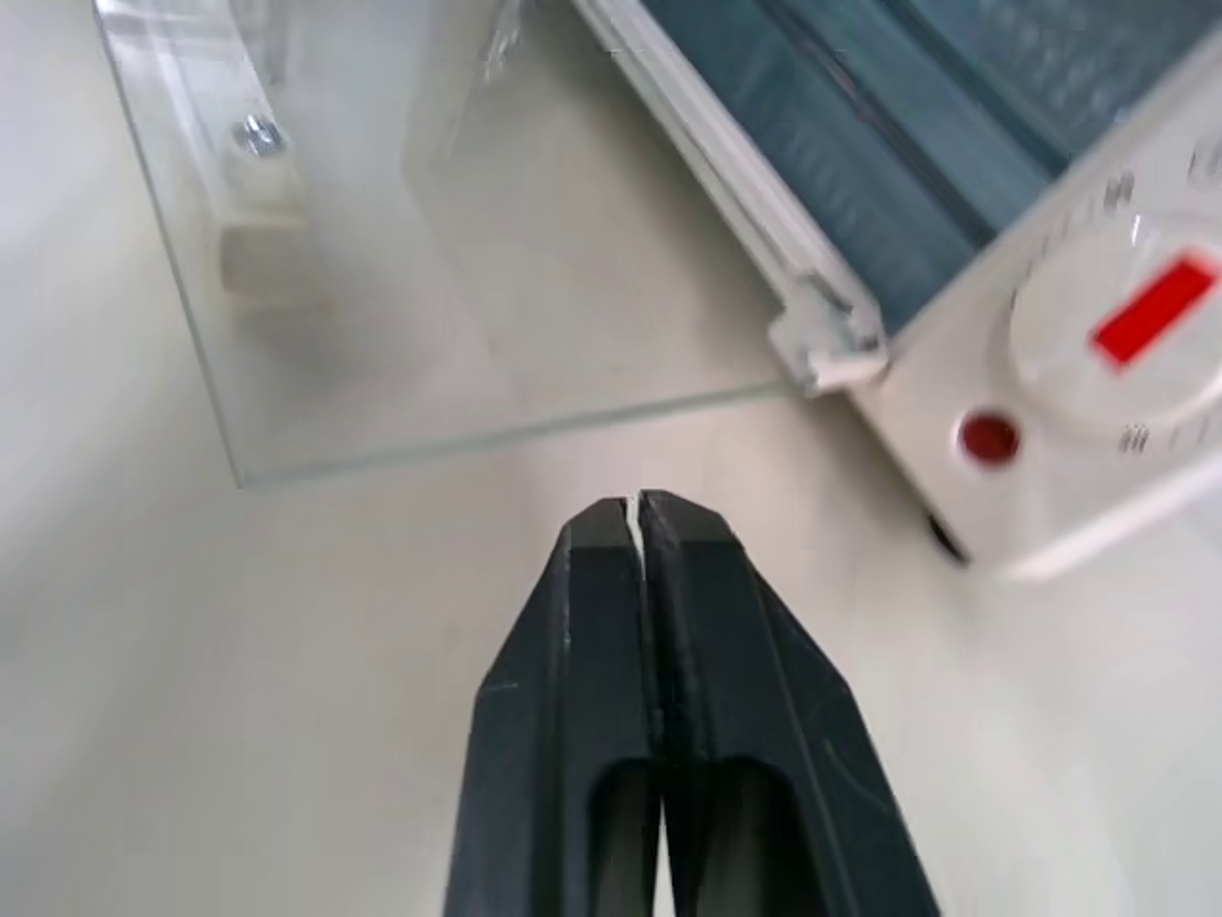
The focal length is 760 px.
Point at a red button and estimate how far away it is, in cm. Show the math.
Position in the image: (990, 438)
Endpoints: (957, 440), (1018, 440)
Size in the image = 1018 − 957 = 61 px
Physical size ≈ 1.3 cm
Depth = focal length × physical size ÷ size in the image = 760 × 1.3 ÷ 61 = 16.2 cm
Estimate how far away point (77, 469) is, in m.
0.14
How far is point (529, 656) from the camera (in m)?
0.07
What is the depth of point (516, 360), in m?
0.20
